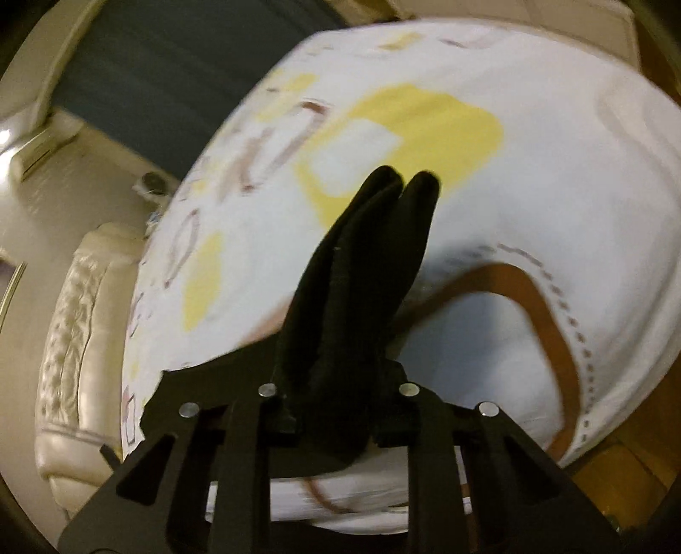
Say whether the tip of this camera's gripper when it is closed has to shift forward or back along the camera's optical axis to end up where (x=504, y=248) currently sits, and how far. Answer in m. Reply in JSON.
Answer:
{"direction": "forward", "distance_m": 0.033}

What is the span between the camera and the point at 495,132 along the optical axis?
19.1 cm

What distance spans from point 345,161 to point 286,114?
0.368m

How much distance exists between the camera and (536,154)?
15.9cm

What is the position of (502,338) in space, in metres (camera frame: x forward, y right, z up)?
(0.144, 0.107, -0.042)

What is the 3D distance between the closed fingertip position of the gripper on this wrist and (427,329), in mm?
82

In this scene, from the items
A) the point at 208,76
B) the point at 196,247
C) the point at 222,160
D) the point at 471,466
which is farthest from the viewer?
the point at 208,76

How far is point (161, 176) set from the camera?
2.317 m

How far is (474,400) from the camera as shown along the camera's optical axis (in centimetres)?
14.1

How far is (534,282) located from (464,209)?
8.3 centimetres

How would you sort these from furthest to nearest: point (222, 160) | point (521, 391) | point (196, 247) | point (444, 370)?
1. point (222, 160)
2. point (196, 247)
3. point (444, 370)
4. point (521, 391)

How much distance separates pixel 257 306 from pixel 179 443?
290 mm

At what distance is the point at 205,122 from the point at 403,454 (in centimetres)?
300.6

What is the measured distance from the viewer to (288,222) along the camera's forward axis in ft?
1.145

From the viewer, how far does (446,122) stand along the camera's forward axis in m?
0.233

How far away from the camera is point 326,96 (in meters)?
0.447

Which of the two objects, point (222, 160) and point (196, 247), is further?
point (222, 160)

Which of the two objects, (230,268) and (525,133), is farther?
(230,268)

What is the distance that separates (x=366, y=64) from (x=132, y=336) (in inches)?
56.38

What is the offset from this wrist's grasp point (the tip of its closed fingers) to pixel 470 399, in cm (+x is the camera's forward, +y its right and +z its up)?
(1.4, 8.5, -4.6)

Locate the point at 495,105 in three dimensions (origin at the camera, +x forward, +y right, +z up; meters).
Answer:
(0.197, 0.164, 0.178)

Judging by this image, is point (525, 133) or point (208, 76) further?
point (208, 76)

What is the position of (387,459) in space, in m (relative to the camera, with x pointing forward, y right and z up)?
(0.161, 0.037, -0.140)

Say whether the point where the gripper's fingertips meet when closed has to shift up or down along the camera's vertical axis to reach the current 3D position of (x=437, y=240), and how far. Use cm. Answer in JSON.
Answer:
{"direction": "up", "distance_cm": 6.4}

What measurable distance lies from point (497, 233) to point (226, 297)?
1.260 ft

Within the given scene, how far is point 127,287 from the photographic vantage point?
51.94 inches

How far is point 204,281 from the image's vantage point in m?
0.482
